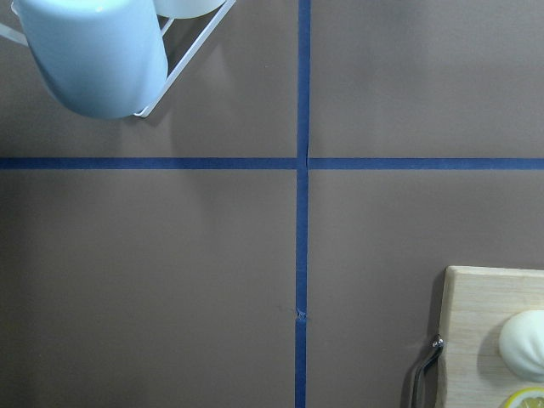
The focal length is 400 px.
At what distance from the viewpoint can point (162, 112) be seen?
342mm

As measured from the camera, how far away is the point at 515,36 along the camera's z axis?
0.33m

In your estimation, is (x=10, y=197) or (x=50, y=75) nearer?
(x=50, y=75)

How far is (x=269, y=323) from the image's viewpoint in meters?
0.36

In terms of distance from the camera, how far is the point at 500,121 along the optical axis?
33.9cm

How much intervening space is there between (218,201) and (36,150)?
0.17 meters

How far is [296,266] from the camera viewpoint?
1.176ft

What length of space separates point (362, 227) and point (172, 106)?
7.75 inches

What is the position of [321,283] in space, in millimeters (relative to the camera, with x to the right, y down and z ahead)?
(45, 70, 360)

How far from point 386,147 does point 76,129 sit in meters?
0.27

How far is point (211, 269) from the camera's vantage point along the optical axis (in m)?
0.36

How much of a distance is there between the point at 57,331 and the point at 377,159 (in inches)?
13.15

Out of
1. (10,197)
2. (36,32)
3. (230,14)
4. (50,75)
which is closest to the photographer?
(36,32)

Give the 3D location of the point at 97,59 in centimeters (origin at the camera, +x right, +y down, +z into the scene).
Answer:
(-9.2, -7.7, 20.8)

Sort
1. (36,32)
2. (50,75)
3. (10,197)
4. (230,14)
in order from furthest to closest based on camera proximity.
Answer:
1. (10,197)
2. (230,14)
3. (50,75)
4. (36,32)

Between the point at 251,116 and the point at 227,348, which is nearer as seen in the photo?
the point at 251,116

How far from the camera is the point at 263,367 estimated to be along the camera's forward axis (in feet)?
1.22

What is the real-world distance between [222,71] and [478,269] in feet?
0.93

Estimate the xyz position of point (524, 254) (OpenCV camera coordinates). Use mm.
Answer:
(226, 43, 353)

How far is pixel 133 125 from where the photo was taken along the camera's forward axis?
0.34 m

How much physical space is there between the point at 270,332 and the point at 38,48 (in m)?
0.28

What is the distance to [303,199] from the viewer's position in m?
0.35

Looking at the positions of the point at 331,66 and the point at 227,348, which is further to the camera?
the point at 227,348
